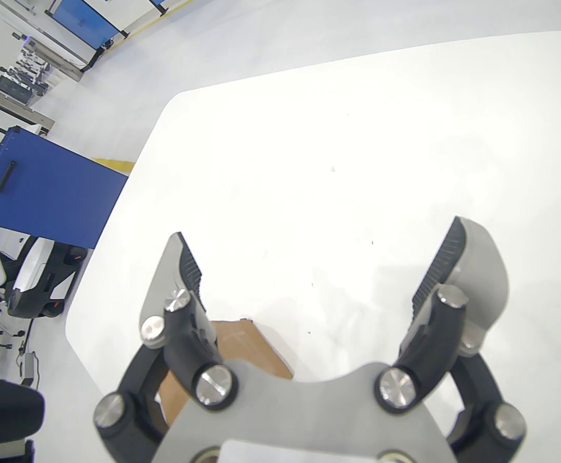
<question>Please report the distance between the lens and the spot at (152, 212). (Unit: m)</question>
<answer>About 0.493m.</answer>
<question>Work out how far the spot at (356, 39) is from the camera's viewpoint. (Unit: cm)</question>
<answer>It's about 126.5cm away.</answer>
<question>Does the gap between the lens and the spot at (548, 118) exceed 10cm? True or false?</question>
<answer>true</answer>
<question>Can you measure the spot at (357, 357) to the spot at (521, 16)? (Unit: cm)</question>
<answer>Estimated: 146.1cm.</answer>
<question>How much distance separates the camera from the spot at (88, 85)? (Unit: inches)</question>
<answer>Maybe 177.5in.</answer>
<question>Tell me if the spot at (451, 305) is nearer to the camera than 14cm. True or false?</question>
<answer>true</answer>
